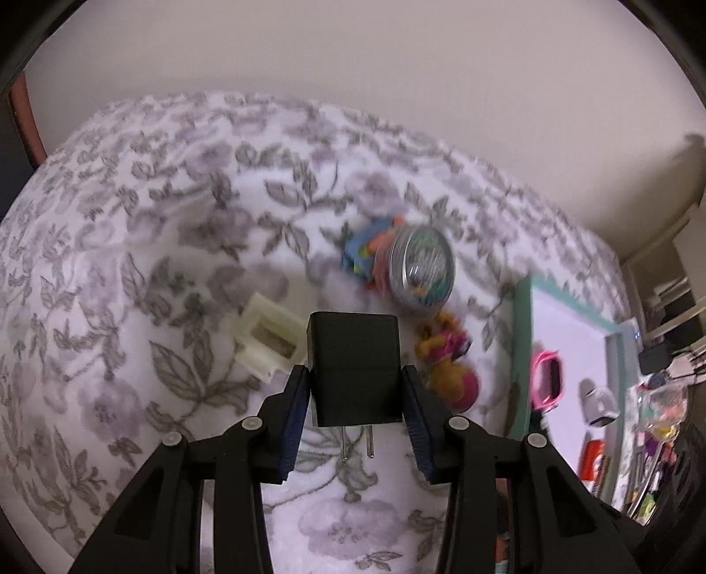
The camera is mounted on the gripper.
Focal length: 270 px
- Let me know the depth of pixel <233, 517>.
- It's about 4.2cm away.
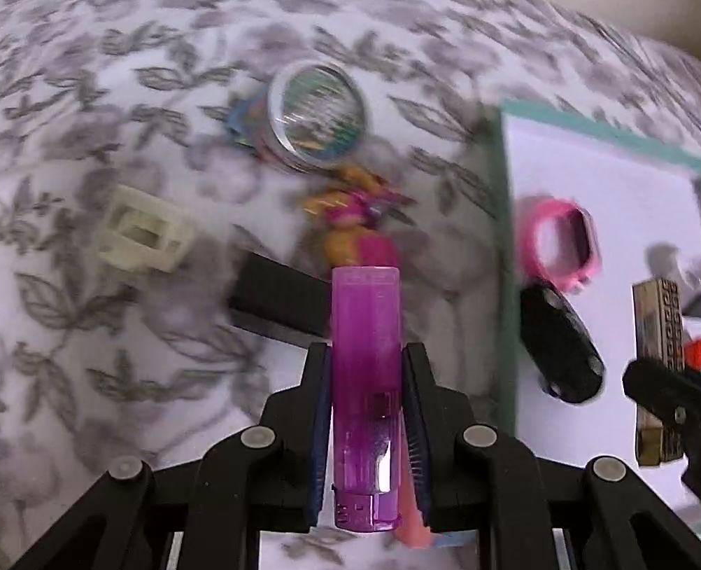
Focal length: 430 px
- Let me know the depth of pixel <643, 171>.
- It's about 29.2cm away.
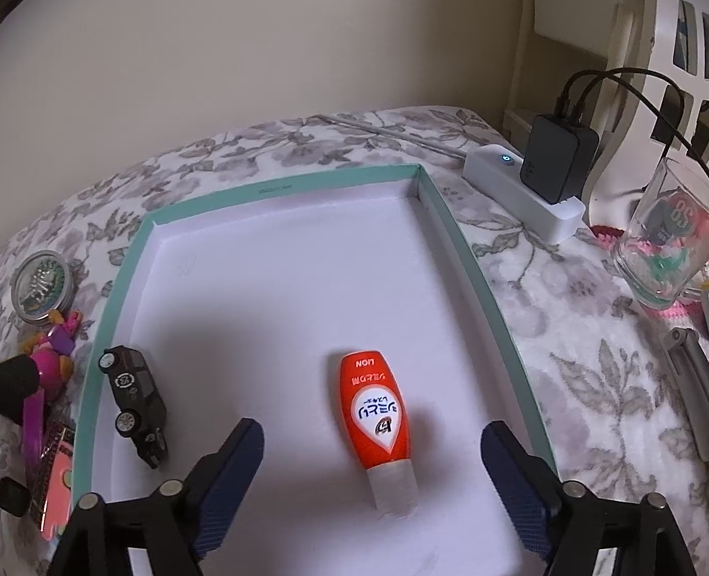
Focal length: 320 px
- Let me know the depth of pixel <627, 392>.
- It's about 13.8cm away.
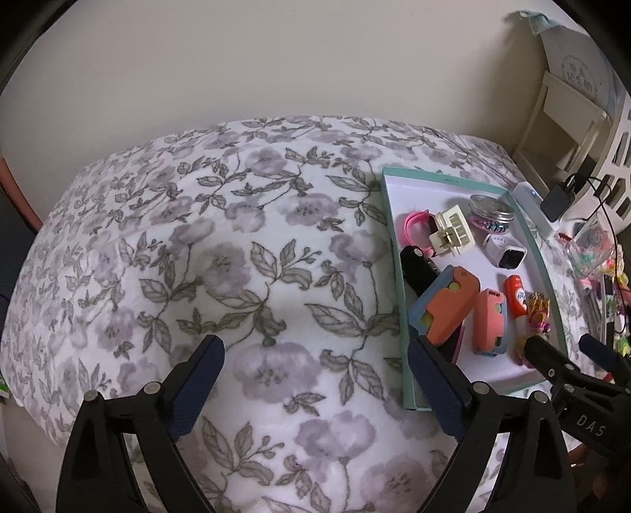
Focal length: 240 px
- Let me know the depth of pixel <464, 346>.
- It's about 20.3cm away.
